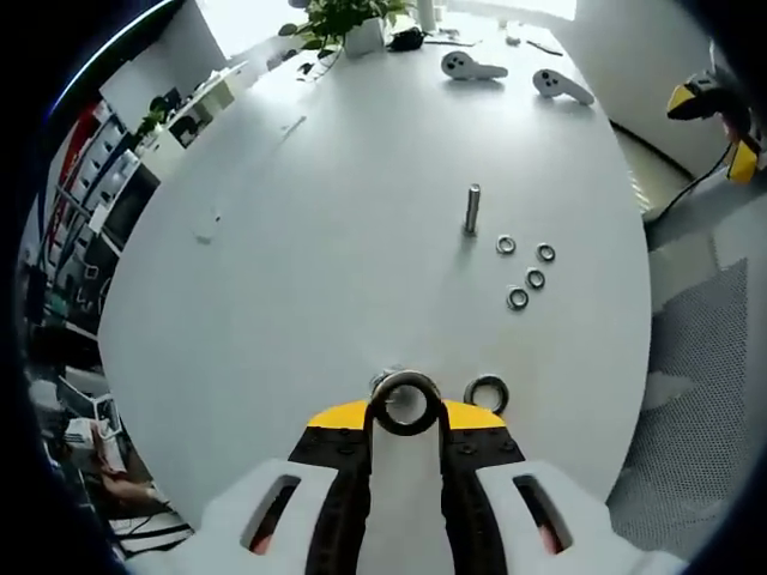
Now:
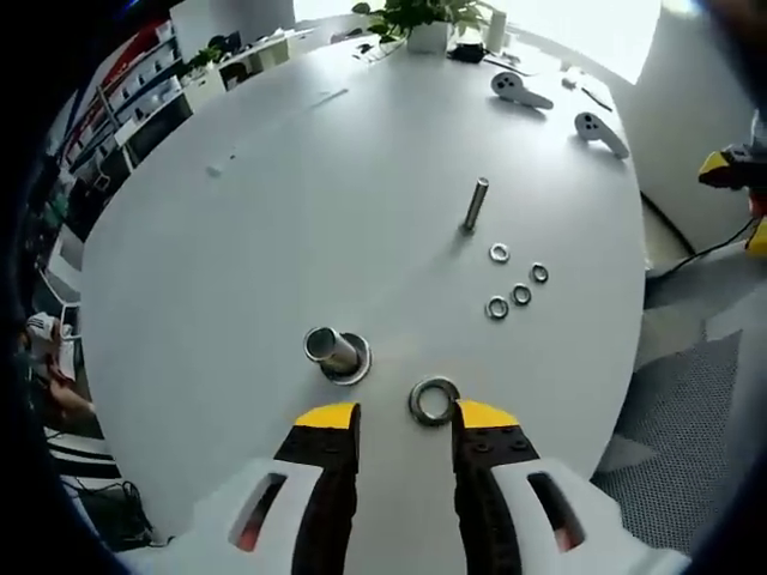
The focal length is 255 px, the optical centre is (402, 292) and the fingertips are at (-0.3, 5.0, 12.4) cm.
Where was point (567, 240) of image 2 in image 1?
[562, 210]
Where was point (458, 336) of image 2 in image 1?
[489, 335]
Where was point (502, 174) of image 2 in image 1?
[481, 157]
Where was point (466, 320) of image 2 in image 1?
[493, 318]
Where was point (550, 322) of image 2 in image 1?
[568, 299]
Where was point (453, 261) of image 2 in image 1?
[465, 266]
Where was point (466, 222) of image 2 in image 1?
[467, 225]
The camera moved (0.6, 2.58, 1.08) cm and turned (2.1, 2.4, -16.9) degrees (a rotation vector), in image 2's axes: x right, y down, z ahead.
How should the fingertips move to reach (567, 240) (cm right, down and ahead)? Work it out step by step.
Same point in image 1: (562, 210)
Lens distortion: too large to triangulate
Depth ~ 22.0 cm
Right of the camera ~ 17.1 cm
Down from the camera ~ -5.4 cm
Offset = (right, down, depth) - fingertips = (17.1, -5.4, 22.0) - (-0.3, 5.0, 12.4) = (17.4, -10.4, 9.6) cm
Between the fingers? no
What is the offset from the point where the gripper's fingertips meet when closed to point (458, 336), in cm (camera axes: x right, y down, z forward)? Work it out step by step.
Same point in image 1: (489, 335)
Lens distortion: too large to triangulate
Depth ~ 18.3 cm
Right of the camera = (x - centre x) * depth / focal length = (458 - 402) * 18.3 / 255 = 4.0 cm
Down from the camera = (y - centre y) * depth / focal length = (336 - 292) * 18.3 / 255 = 3.2 cm
Offset = (right, down, depth) - fingertips = (4.0, 3.2, 18.3) - (-0.3, 5.0, 12.4) = (4.3, -1.8, 5.9) cm
Between the fingers? no
